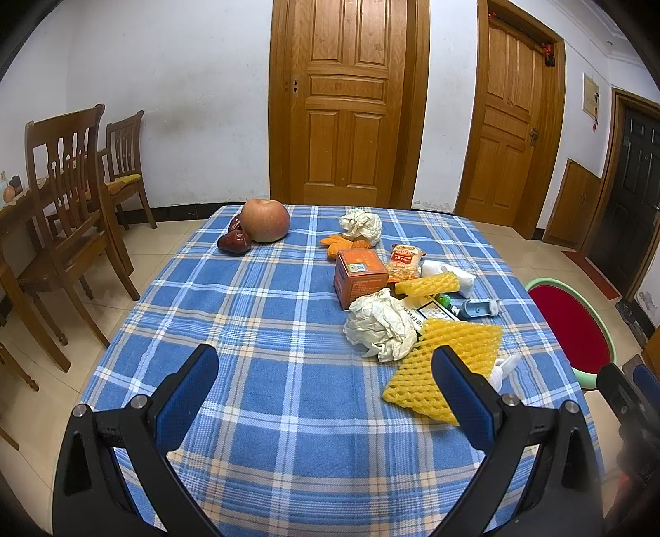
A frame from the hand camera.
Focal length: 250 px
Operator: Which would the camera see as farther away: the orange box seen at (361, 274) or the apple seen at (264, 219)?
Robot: apple
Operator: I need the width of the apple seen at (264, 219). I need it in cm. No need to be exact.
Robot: 8
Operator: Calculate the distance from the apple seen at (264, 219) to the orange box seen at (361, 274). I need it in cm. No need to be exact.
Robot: 18
